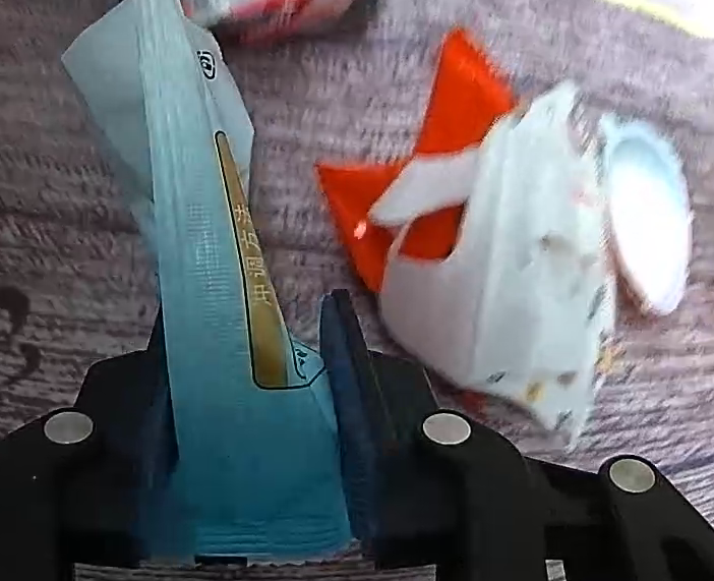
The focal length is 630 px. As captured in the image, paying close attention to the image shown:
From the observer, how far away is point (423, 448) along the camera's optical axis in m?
0.083

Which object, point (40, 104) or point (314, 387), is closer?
point (314, 387)

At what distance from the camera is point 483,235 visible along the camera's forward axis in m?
0.160

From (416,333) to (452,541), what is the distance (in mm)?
103

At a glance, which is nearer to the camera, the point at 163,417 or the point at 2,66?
the point at 163,417

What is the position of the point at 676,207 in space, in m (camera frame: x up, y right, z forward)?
(0.028, 0.134, 0.235)

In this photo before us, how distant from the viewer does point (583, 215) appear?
0.175 metres

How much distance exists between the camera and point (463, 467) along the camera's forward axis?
78 mm

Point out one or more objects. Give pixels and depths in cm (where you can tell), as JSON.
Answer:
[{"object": "purple striped bedspread", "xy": [25, 127], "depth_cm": 17.0}, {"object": "orange wrapper", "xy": [432, 148]}, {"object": "long light-blue wrapper", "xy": [188, 148], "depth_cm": 9.4}, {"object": "round white lid", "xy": [646, 209], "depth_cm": 22.7}]

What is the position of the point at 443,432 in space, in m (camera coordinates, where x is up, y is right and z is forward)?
(-0.020, 0.012, 0.084)

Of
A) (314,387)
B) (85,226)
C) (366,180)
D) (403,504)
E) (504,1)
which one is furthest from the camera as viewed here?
(504,1)

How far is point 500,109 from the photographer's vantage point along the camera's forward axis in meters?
0.193

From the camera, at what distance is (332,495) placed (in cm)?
9.5

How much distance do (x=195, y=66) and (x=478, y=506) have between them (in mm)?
81

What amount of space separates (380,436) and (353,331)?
1.11 inches

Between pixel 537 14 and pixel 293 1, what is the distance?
147 mm

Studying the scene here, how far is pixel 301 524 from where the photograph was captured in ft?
0.307

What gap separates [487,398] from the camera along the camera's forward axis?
189mm
